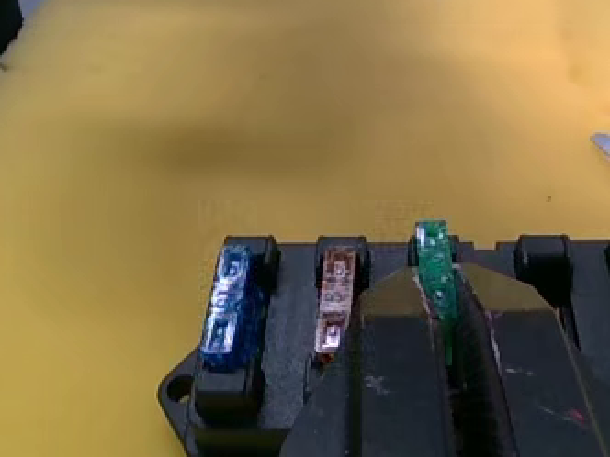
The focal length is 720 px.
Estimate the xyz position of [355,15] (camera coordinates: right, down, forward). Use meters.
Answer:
(0.015, -0.063, 0.215)

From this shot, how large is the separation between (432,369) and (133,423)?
0.080 m

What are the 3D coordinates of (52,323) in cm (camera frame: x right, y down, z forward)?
(-5.0, 1.9, 14.9)

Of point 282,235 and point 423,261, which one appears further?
point 282,235

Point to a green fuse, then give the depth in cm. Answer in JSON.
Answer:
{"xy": [430, 245], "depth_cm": 10.5}

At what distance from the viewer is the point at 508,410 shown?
0.210 ft

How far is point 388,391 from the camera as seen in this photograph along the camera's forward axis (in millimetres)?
67

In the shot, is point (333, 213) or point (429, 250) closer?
point (429, 250)

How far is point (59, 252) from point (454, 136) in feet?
0.311

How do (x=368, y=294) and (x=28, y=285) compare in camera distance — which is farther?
(x=28, y=285)

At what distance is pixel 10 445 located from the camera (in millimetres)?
132

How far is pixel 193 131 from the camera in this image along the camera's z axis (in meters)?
0.186

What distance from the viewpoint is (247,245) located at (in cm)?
12.4

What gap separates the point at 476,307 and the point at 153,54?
153 millimetres

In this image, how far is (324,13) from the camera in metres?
0.217

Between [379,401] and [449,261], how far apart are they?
0.040m

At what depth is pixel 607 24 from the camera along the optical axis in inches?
8.04

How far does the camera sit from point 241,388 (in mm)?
104
